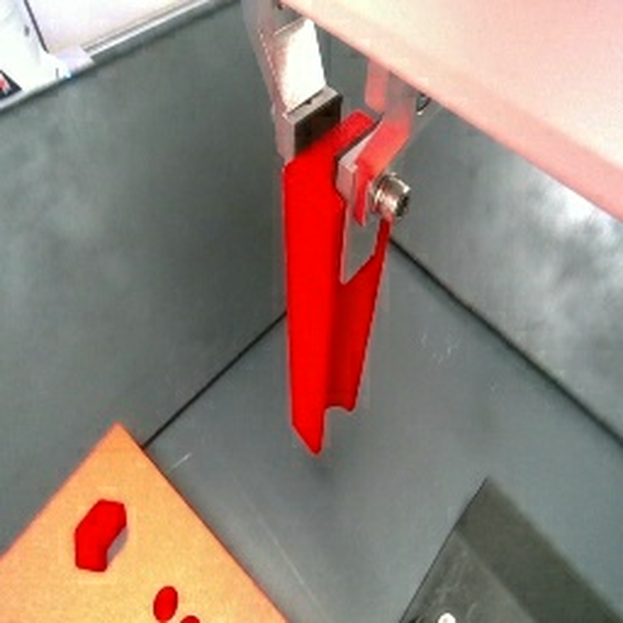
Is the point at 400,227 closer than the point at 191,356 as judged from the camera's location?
No

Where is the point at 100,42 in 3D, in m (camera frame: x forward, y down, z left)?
(0.701, -0.379, 0.378)

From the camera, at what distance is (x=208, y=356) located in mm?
342

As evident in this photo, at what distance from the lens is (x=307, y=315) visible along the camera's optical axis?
0.567 feet

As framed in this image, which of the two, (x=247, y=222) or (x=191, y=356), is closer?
(x=191, y=356)

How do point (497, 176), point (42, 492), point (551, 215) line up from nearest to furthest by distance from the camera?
point (42, 492) → point (551, 215) → point (497, 176)

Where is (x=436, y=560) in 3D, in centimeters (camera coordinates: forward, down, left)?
(27.7, 13.6, -9.7)

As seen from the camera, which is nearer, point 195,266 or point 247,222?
point 195,266

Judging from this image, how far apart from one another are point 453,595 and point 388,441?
96 mm

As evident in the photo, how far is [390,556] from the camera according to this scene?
28.5 centimetres

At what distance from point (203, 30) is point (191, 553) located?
0.313 m

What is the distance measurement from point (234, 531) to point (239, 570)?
0.060 m

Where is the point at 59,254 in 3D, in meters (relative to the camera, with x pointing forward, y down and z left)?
(0.282, -0.033, 0.182)

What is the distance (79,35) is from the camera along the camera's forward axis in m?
0.707

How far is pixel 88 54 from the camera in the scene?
26.30 inches

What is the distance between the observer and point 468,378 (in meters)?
0.354

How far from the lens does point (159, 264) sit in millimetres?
318

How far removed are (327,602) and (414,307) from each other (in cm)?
22.3

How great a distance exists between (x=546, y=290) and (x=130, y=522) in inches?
14.55

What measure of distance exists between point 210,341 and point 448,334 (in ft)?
0.755

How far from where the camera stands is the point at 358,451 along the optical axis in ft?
1.058

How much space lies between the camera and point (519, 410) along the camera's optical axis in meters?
0.339

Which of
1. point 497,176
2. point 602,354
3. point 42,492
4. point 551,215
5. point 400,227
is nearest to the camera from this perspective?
point 42,492
